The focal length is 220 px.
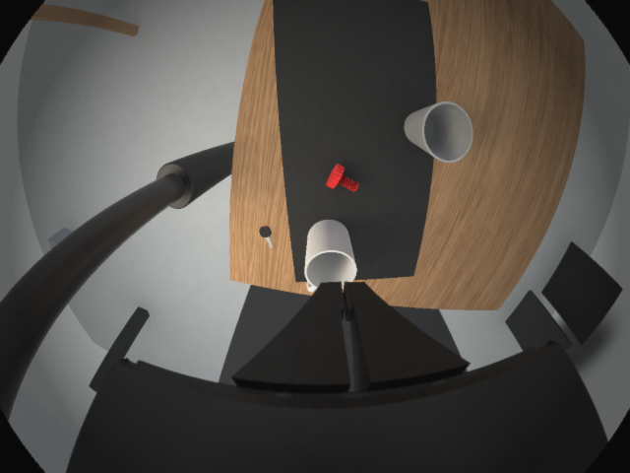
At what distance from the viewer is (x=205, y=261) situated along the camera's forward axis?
5.211ft

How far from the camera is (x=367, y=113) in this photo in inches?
11.84

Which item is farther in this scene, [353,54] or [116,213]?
[353,54]

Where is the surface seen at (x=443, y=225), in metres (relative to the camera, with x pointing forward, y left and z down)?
(0.389, -0.253, -0.022)

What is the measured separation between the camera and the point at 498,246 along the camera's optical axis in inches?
16.19

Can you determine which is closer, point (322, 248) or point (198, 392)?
point (198, 392)

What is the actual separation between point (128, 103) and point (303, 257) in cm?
170.8

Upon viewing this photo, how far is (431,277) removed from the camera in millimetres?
452

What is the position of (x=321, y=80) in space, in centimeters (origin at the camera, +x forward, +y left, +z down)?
(27.7, -1.0, -23.4)

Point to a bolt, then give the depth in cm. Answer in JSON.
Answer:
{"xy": [341, 179], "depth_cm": 32.8}

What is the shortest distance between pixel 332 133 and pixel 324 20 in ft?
0.636

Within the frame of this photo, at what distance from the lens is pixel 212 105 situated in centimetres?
105.4

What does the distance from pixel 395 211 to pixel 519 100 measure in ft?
1.221

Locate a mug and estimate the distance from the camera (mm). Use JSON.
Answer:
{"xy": [329, 262], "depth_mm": 401}

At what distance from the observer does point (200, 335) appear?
210.0 centimetres

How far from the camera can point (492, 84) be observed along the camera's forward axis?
24.6cm

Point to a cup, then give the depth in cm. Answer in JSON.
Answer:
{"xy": [441, 131], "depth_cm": 28.3}

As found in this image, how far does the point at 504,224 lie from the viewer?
0.382 meters

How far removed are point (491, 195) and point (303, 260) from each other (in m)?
0.415

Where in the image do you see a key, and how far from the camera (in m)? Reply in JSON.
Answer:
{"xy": [266, 234], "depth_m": 0.402}

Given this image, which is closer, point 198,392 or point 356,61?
point 198,392
